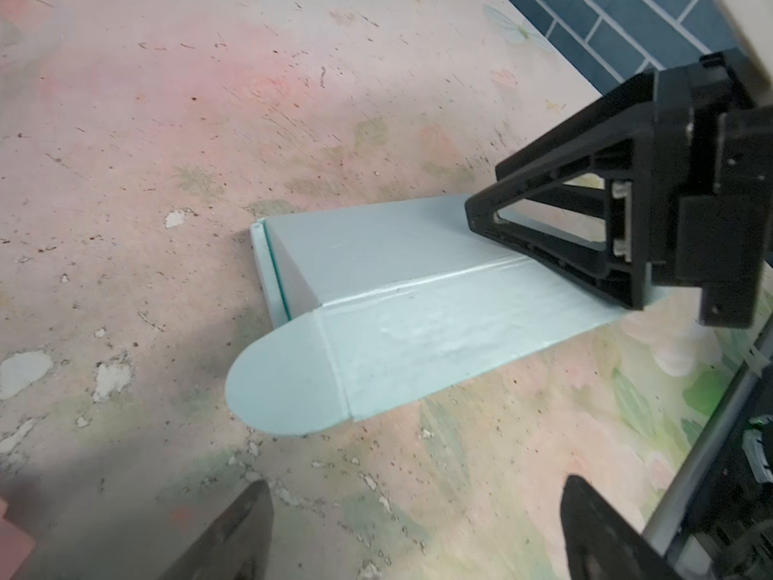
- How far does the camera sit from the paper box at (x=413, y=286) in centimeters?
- About 14 cm
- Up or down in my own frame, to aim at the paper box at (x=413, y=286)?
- Up
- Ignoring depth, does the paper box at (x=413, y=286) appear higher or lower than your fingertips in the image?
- Higher
